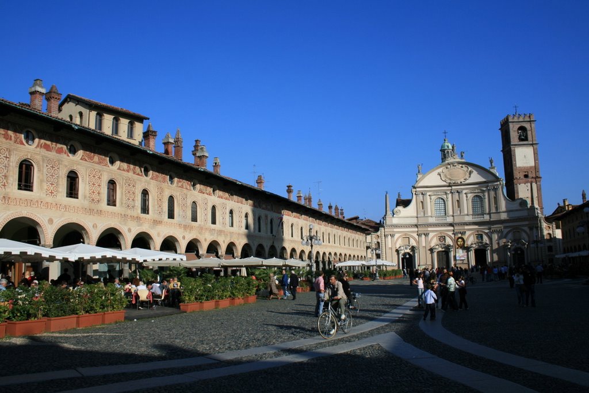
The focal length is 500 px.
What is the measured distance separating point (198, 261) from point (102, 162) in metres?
6.70

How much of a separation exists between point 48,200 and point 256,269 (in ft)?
44.6

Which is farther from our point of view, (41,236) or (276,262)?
(276,262)

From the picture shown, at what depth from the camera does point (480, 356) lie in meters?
9.24

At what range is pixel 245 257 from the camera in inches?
1587

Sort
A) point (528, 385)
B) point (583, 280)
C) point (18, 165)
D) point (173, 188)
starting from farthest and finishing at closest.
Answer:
point (583, 280), point (173, 188), point (18, 165), point (528, 385)

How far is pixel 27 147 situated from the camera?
2041cm

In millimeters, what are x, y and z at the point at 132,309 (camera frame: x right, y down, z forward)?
(-6493, 4517, 19938)

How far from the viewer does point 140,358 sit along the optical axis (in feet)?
31.4

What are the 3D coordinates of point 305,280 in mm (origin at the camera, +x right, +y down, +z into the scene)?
(797, 5990, 35469)

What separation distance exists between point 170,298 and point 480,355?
15.0 meters

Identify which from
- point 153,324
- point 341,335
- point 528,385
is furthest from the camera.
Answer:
point 153,324

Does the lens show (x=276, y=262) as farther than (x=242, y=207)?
No

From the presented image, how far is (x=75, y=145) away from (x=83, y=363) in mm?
15873

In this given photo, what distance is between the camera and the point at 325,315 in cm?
1208

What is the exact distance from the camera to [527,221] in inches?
2625

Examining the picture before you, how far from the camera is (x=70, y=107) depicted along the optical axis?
112 feet

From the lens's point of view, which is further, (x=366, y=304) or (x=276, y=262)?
(x=276, y=262)

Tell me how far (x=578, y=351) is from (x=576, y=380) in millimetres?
2625

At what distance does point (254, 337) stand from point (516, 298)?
16.0 m

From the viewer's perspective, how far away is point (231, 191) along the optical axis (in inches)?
1415

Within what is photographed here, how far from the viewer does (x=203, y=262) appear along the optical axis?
25.2 metres

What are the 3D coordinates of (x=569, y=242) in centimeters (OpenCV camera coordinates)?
(3447, 574, 6262)
